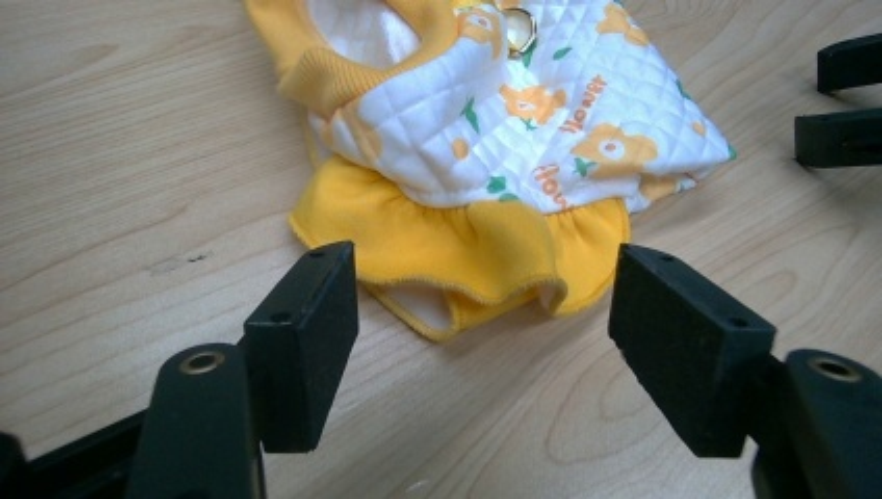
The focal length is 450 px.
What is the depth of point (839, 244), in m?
0.19
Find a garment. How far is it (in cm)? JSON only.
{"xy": [491, 154], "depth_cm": 15.3}
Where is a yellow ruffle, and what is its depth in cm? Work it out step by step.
Pixel: (454, 265)
Opposite edges: (442, 339), (462, 207)
Size in the image = √((462 − 442)² + (339 − 207)²) = 134 px
Physical size ≈ 4.1 cm
Depth = focal length × physical size ÷ size in the image = 450 × 4.1 ÷ 134 = 13.8 cm
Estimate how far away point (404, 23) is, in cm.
17.2
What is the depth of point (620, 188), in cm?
16.2
